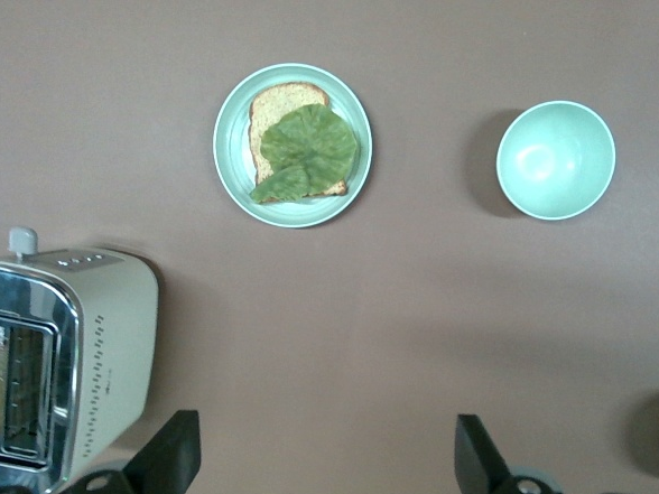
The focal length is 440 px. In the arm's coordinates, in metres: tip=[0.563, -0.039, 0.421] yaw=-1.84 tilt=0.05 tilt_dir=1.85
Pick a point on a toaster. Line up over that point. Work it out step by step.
Toaster: pixel (76, 308)
Going straight down, the gripper lands at: (362, 283)
Offset right in the image ~ -0.279 m
Offset up in the image ~ 0.002 m
Image right, in the arm's axes = (cos(yaw), sin(yaw)) = (cos(-1.84), sin(-1.84)) = (-0.266, -0.964)
Image up, in the arm's axes = (-sin(yaw), cos(yaw)) = (0.964, -0.266)
Move = offset right * image right + offset up * image up = -0.279 * (-0.266, -0.964) + 0.002 * (0.964, -0.266) = (0.076, 0.268) m
Goal = tip + move = (0.563, -0.039) + (0.076, 0.268) = (0.639, 0.229) m
Length of the move = sqrt(0.076**2 + 0.268**2) = 0.279 m
Already lined up (within 0.02 m)? 0.279 >= 0.02, so no
